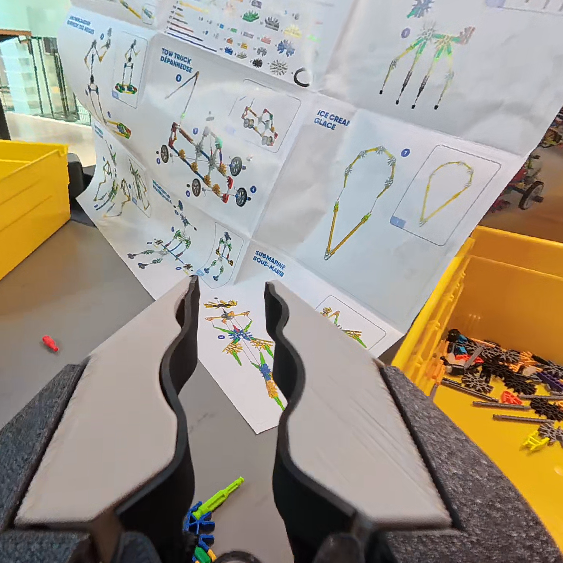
Q1. Depth to point <253, 541>, please.
A1. ~20.3 cm.

Q2. When you look at this photo, can you tell me which of the two, point <204, 516> or point <553, 458>, is positioned farther away from the camera that took it?
A2. Point <553, 458>.

Q3. Which is nearer to us in this shot, point <318, 352> or point <260, 427>?
A3. Point <318, 352>.

Q4. Camera-to-point <126, 115> range?
A4. ~47.9 cm.

Q5. Report the depth value at point <559, 195>.
A5. ~39.5 cm.

Q6. how far is it point <204, 516> to point <553, 458>
A6. ~23.4 cm.

Q7. Next, the distance between point <318, 352> and point <253, 541>.
A7. ~16.2 cm.

